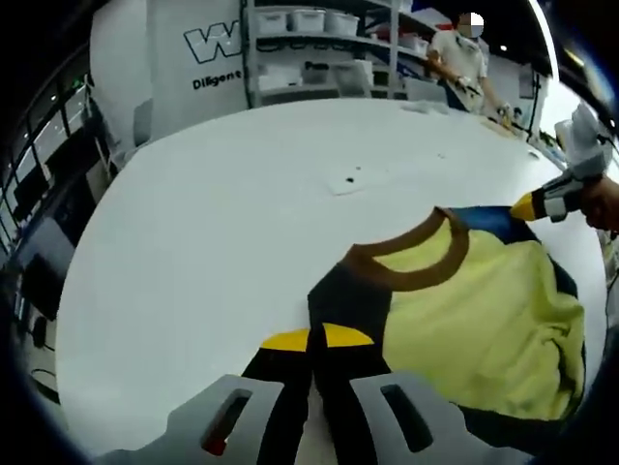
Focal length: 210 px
Compute the depth of pixel (388, 209) in camera coordinates.
210mm
Report the depth value at the brown collar at pixel (415, 277).
145mm
Give an estimate of the distance between the white table at pixel (213, 241) and pixel (388, 209).
183mm
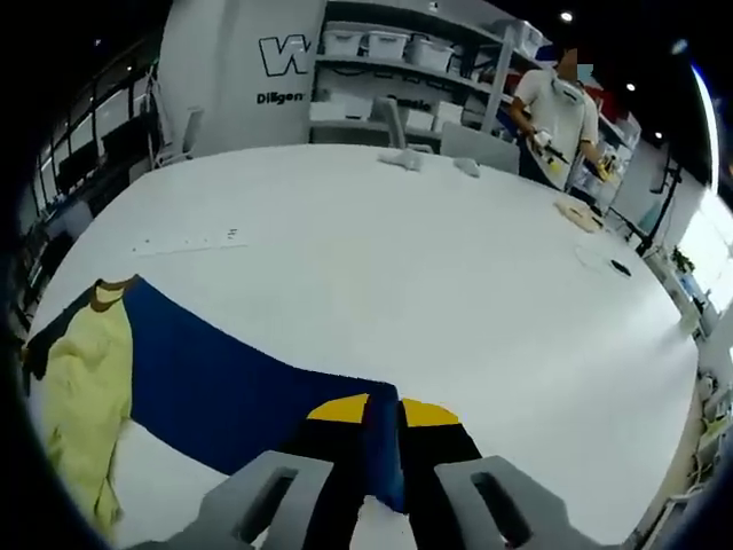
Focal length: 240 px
Compute the depth of the white table at pixel (436, 262) in camera coordinates.
329mm
Report the depth value at pixel (280, 283).
264mm
Give an estimate of the distance between pixel (464, 87) and the white table at pixel (436, 262).
2657mm
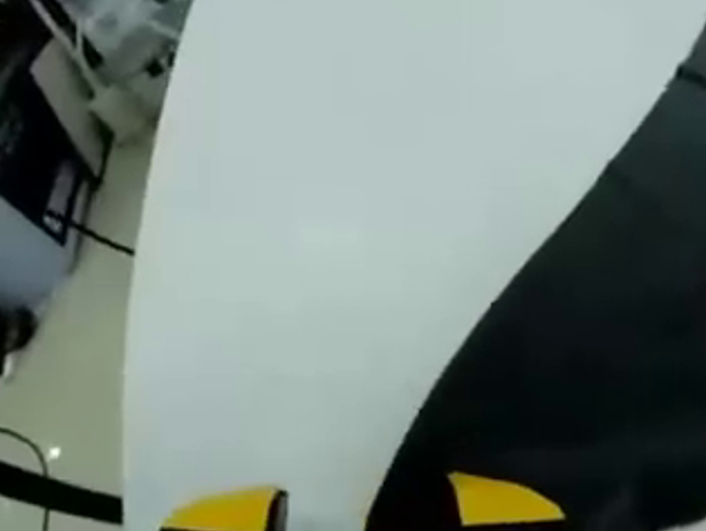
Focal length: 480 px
Compute the depth of the dark grey cloth panel at pixel (684, 334) in camera coordinates.
115mm
Report the depth value at the broad white tabletop at pixel (485, 110).
209mm
Give an estimate of the distance between the broad white tabletop at pixel (485, 110) and pixel (639, 523).
181mm
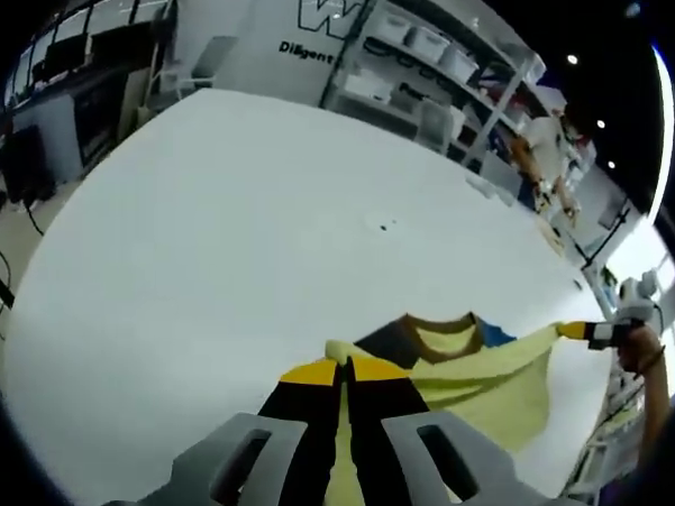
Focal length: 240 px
Compute the depth of the pale yellow garment at pixel (481, 384) in camera coordinates.
195mm
Report the depth value at the white table at pixel (222, 227).
244mm
Give an estimate of the distance between the pale yellow garment at pixel (481, 384) and pixel (492, 425).
53mm
